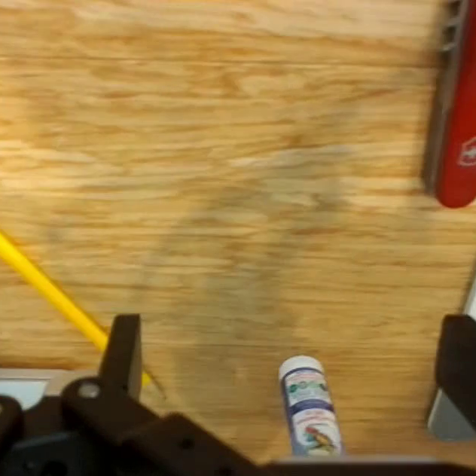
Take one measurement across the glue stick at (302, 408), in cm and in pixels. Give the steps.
True size ≈ 2.2 cm
Endpoints: (286, 411), (332, 403)
Size in the image = √((332 − 286)² + (411 − 403)²) = 47 px
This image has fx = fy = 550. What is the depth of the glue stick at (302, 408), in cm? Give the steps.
Distance = focal length × true size / size in the image = 550 × 2.2 / 47 = 25.7 cm
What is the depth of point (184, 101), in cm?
20.6
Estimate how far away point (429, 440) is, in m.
0.33
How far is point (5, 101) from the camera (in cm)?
20.6
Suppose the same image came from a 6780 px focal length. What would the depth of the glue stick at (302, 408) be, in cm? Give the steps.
Distance = focal length × true size / size in the image = 6780 × 2.2 / 47 = 317.4 cm
